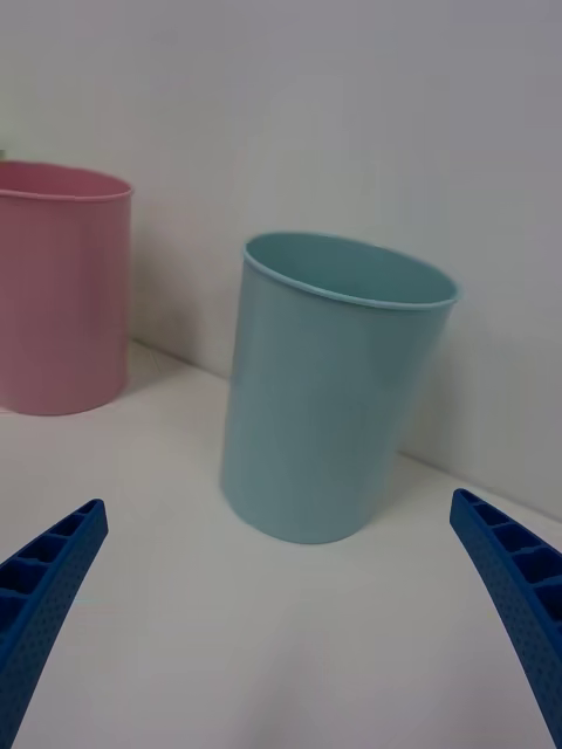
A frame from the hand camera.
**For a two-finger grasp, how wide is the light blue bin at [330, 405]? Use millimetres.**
140 millimetres

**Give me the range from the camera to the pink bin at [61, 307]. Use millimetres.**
423 millimetres

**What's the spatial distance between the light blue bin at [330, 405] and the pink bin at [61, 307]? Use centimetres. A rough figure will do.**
27 centimetres

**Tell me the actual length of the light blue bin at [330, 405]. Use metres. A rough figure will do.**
0.26 metres

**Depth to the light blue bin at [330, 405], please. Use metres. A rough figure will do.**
0.31 metres

